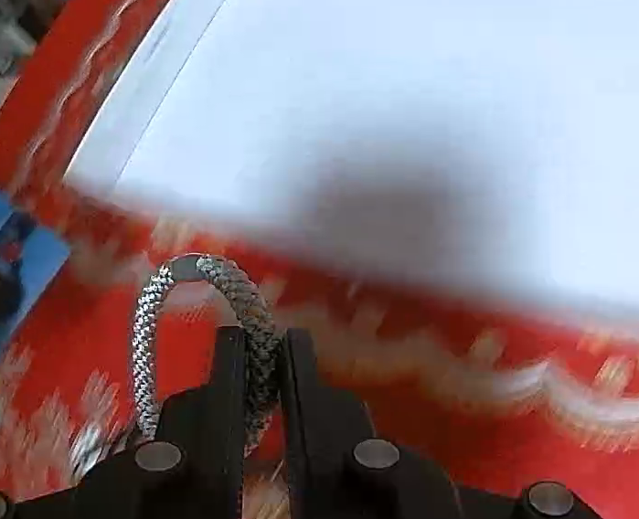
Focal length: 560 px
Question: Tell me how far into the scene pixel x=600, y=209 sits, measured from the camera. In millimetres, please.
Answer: I'd say 208 mm.

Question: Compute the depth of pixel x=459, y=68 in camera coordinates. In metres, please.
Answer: Maybe 0.258 m.

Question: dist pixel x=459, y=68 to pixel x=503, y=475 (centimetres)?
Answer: The distance is about 18.3 cm.

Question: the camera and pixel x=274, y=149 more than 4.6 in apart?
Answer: Yes.

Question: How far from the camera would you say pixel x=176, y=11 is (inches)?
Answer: Looks like 12.7 in.

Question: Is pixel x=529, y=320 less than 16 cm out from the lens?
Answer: No.

